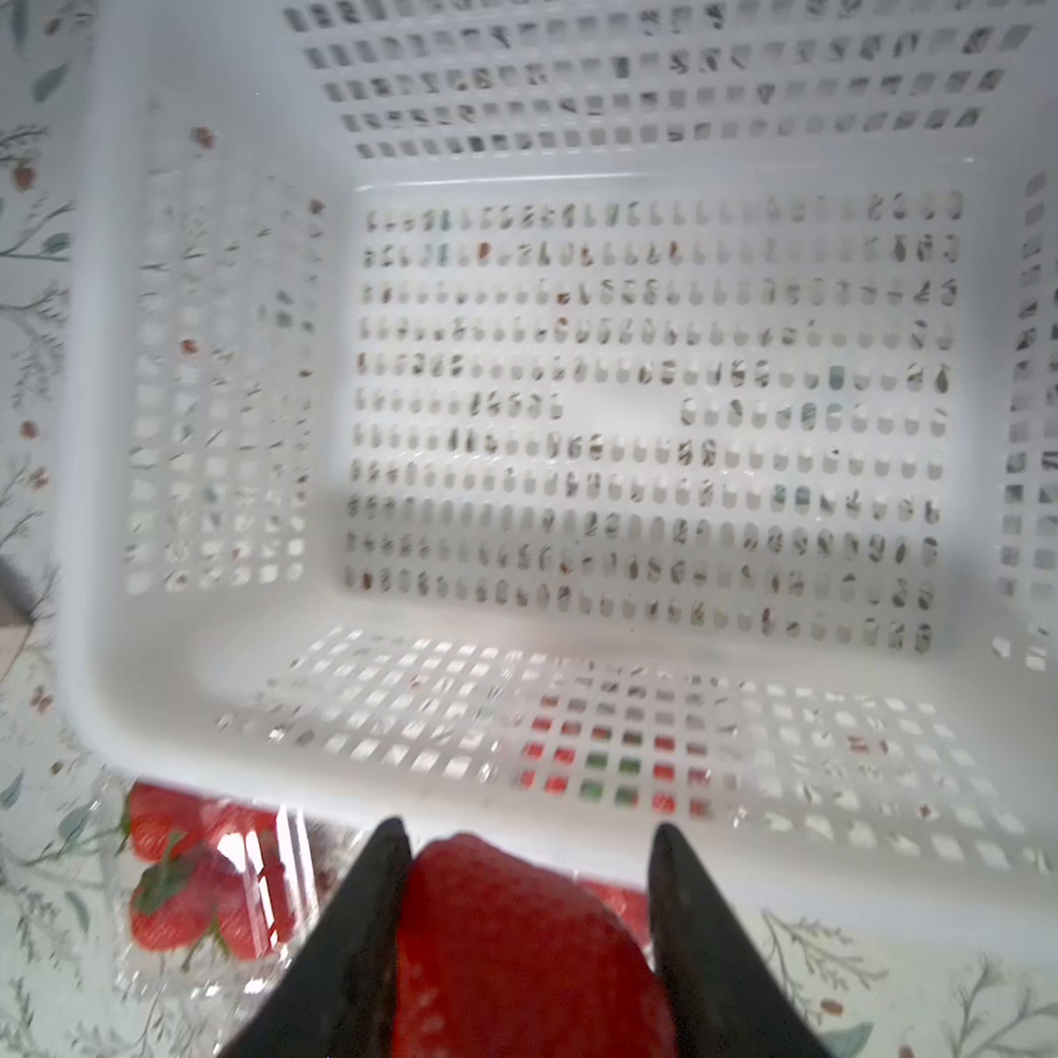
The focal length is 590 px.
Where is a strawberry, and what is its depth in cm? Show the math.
Position in the image: (525, 975)
Edge pixels: (397, 946), (637, 946)
Size in pixels = 637 - 397 = 240 px
Physical size ~ 3.0 cm
Depth = focal length * physical size / size in pixels = 590 * 3.0 / 240 = 7.4 cm
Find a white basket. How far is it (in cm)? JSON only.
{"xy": [690, 435], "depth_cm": 25.4}
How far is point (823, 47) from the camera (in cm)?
19.3
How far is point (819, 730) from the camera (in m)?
0.21
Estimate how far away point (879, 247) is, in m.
0.24
